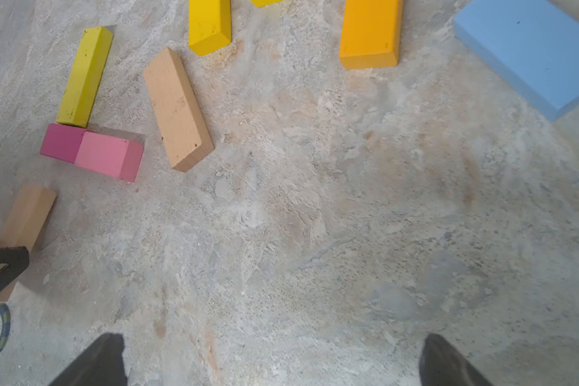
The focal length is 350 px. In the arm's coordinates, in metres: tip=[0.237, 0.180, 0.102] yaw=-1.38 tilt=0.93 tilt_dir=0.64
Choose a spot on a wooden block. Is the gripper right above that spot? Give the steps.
Wooden block: at (186, 138)
Where the gripper would land: (365, 320)
Gap right in the image: about -0.108 m
Gap up in the image: about 0.099 m
Image right, in the arm's axes = (cos(yaw), sin(yaw)) = (cos(-1.38), sin(-1.38)) = (0.190, -0.982)
Image up, in the arm's axes = (-sin(yaw), cos(yaw)) = (0.982, 0.190)
Move = gap right * image right + gap up * image up = -0.108 * (0.190, -0.982) + 0.099 * (0.982, 0.190) = (0.077, 0.125) m
New position = tip + move = (0.237, 0.180) + (0.077, 0.125) = (0.314, 0.305) m
Length of the move = sqrt(0.077^2 + 0.125^2) = 0.147 m
Lined up (within 0.02 m)? 0.147 >= 0.02, so no
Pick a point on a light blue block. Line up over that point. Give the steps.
Light blue block: at (542, 52)
Where the gripper would land: (365, 320)
Gap right in the image: about 0.088 m
Gap up in the image: about 0.101 m
Image right, in the arm's axes = (cos(yaw), sin(yaw)) = (cos(-1.38), sin(-1.38)) = (0.190, -0.982)
Image up, in the arm's axes = (-sin(yaw), cos(yaw)) = (0.982, 0.190)
Move = gap right * image right + gap up * image up = 0.088 * (0.190, -0.982) + 0.101 * (0.982, 0.190) = (0.116, -0.067) m
New position = tip + move = (0.237, 0.180) + (0.116, -0.067) = (0.353, 0.113) m
Length of the move = sqrt(0.116^2 + (-0.067)^2) = 0.134 m
Lined up before the move (within 0.02 m)? 0.134 >= 0.02, so no
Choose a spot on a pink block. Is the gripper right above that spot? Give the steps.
Pink block: at (110, 156)
Where the gripper would land: (365, 320)
Gap right in the image: about -0.184 m
Gap up in the image: about 0.100 m
Image right, in the arm's axes = (cos(yaw), sin(yaw)) = (cos(-1.38), sin(-1.38)) = (0.190, -0.982)
Image up, in the arm's axes = (-sin(yaw), cos(yaw)) = (0.982, 0.190)
Move = gap right * image right + gap up * image up = -0.184 * (0.190, -0.982) + 0.100 * (0.982, 0.190) = (0.063, 0.200) m
New position = tip + move = (0.237, 0.180) + (0.063, 0.200) = (0.300, 0.380) m
Length of the move = sqrt(0.063^2 + 0.200^2) = 0.210 m
Lined up (within 0.02 m)? 0.210 >= 0.02, so no
